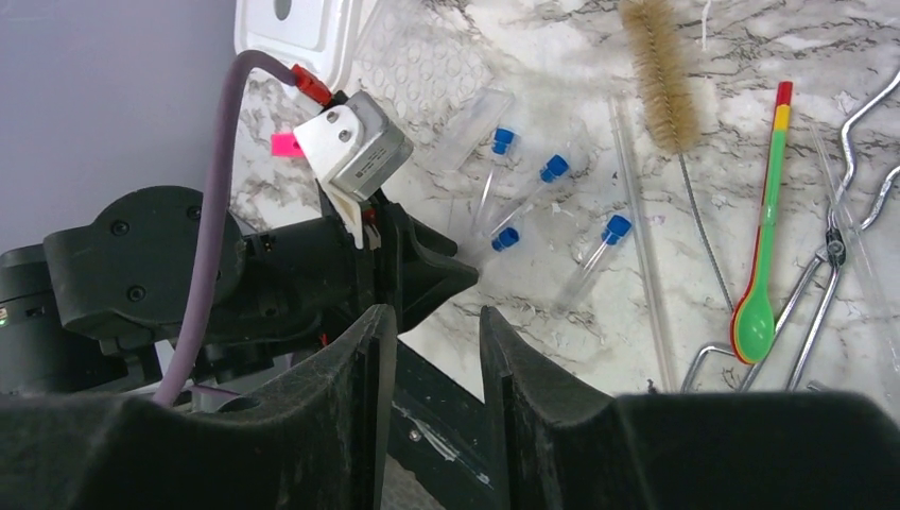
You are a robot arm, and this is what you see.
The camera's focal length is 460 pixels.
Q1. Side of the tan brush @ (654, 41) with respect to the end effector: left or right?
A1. Right, judging by the image.

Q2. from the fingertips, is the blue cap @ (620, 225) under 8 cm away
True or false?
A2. false

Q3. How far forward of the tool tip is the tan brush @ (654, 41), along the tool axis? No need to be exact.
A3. 17 cm in the pointing direction.

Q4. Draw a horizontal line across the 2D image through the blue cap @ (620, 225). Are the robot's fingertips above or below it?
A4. The robot's fingertips appear below the blue cap @ (620, 225) in the 2D image.

